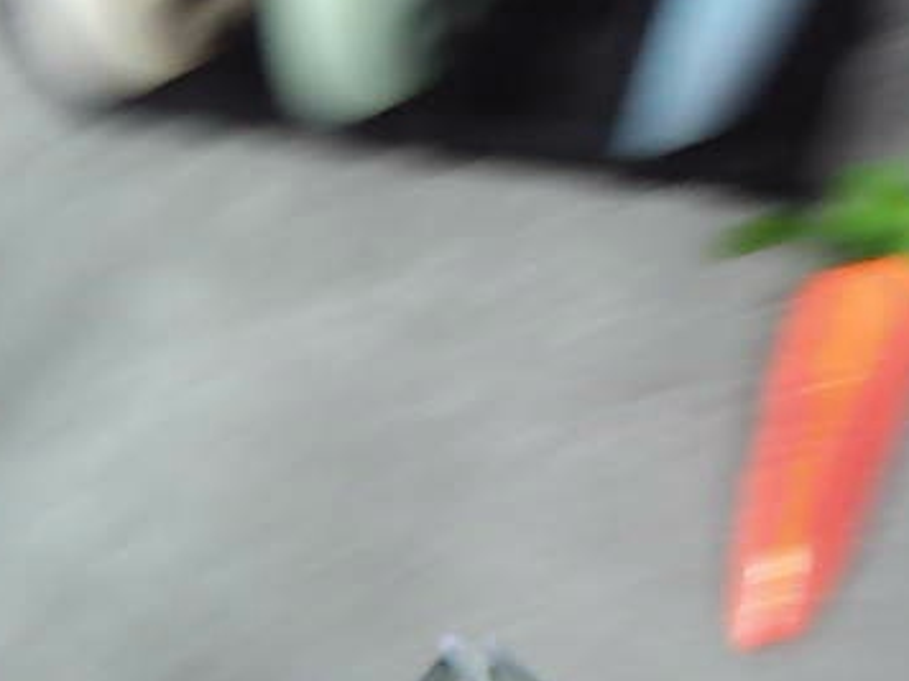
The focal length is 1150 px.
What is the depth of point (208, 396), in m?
0.495
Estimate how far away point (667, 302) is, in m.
0.455
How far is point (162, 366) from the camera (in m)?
0.513
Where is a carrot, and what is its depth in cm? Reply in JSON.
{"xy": [866, 322], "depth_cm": 38.2}
